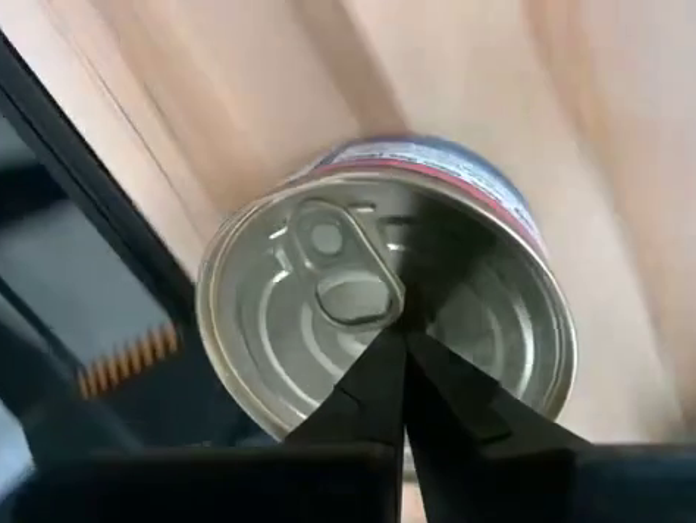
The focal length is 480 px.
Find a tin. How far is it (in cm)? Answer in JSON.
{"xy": [400, 215], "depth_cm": 9.8}
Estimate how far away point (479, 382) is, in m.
0.08
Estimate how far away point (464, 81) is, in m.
0.10
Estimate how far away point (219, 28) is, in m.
0.11
